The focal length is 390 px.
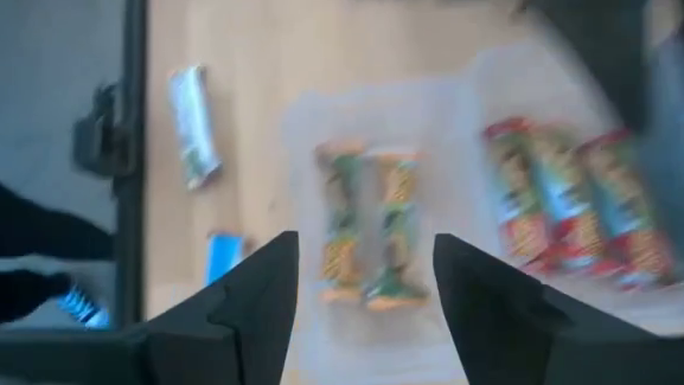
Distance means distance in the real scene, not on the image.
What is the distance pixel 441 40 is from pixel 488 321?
1.131 ft

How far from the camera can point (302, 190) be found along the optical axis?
347mm

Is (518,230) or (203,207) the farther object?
(203,207)

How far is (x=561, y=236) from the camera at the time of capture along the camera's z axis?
290 mm

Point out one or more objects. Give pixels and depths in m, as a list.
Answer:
- silver-white bar (192,126): 0.358 m
- red bars (568,203): 0.291 m
- blue bar (223,254): 0.326 m

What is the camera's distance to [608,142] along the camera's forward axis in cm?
30.4

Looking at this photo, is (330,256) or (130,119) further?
(130,119)

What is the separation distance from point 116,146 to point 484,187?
1.076ft

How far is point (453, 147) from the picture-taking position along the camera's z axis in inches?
13.41

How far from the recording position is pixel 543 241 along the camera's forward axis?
29.6 cm

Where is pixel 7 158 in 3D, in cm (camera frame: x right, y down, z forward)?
(-106.3, -10.9, 119.0)

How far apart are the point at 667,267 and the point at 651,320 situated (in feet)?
0.161

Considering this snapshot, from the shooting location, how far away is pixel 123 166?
1.138 ft

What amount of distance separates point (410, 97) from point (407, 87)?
1.2cm

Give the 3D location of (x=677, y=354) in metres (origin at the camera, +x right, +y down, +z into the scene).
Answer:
(0.035, 0.017, 0.041)

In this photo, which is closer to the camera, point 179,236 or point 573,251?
point 573,251

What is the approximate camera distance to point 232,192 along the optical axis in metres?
0.354

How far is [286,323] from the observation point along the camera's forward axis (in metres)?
0.083
